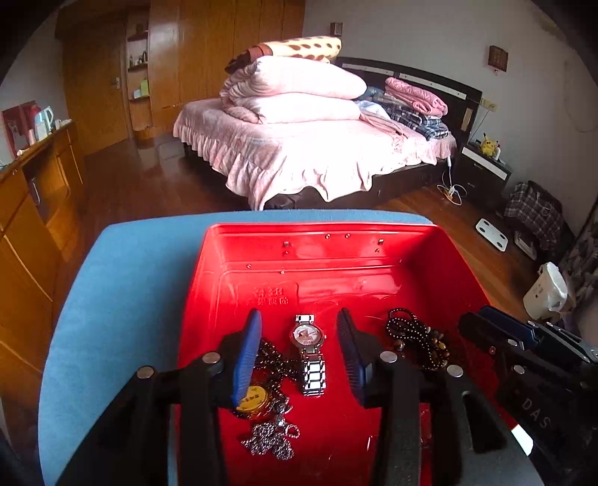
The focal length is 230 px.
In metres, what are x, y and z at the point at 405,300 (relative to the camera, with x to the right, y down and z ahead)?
(0.120, 0.051, 0.235)

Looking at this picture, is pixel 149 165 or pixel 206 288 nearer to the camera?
pixel 206 288

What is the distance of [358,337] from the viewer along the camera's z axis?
0.091 metres

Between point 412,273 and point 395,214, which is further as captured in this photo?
point 395,214

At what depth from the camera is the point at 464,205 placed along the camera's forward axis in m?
1.522

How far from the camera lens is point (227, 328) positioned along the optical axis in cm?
19.9

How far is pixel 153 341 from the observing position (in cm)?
17.7

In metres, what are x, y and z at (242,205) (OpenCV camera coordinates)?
(-0.326, -0.284, 1.286)

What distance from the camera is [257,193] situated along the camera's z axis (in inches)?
31.77

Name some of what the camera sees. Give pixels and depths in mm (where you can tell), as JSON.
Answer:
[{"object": "red tray", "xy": [374, 262], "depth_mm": 260}, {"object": "dark chain", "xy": [286, 368]}, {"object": "blue cloth", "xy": [112, 299], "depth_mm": 200}, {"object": "silver chain pendant", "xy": [270, 437]}, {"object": "silver watch", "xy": [312, 358], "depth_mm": 167}, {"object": "white bin", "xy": [545, 291]}]

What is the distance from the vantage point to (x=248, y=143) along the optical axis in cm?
82.9

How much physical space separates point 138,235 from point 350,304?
0.300m

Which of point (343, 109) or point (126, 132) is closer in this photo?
point (343, 109)

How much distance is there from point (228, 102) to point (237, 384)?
4.265 ft

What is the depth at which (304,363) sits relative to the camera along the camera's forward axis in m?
0.164

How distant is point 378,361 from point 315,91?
1.109 metres

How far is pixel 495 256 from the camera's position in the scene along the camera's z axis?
111.7 cm

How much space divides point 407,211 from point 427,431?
1.391 m
